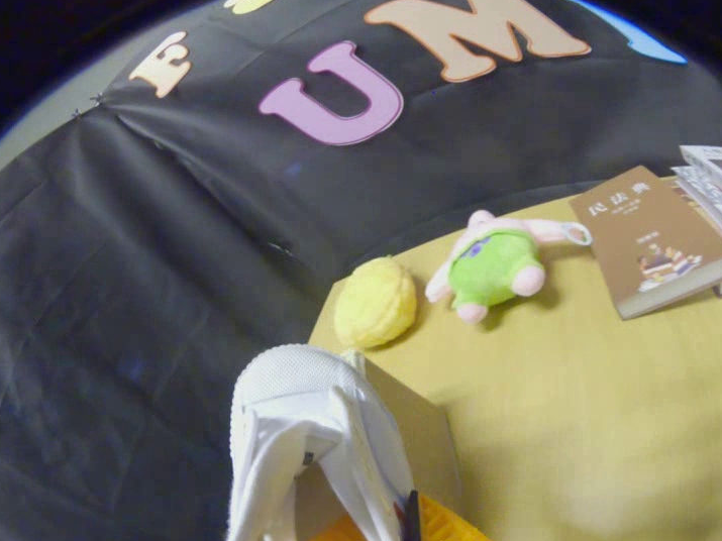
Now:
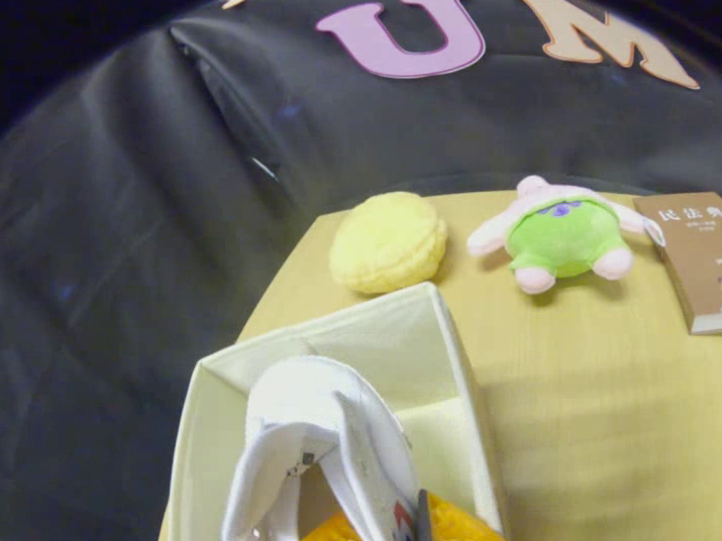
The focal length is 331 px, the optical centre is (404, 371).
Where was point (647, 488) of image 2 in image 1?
[585, 467]
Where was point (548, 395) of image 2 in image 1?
[496, 401]
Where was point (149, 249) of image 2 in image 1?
[203, 335]
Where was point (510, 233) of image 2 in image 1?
[449, 279]
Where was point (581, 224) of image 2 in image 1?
[491, 257]
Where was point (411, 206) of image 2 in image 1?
[379, 273]
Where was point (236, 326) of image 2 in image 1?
hidden
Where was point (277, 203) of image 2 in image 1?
[299, 279]
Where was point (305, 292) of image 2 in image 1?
[330, 351]
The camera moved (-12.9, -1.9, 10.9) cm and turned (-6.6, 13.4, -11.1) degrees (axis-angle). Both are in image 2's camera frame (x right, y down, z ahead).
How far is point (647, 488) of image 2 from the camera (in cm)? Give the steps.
In image 1: (585, 467)
Lens distortion: too large to triangulate
Estimated depth ≈ 22.1 cm
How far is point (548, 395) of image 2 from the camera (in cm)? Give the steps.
In image 1: (496, 401)
Lens distortion: too large to triangulate
Estimated depth ≈ 30.3 cm
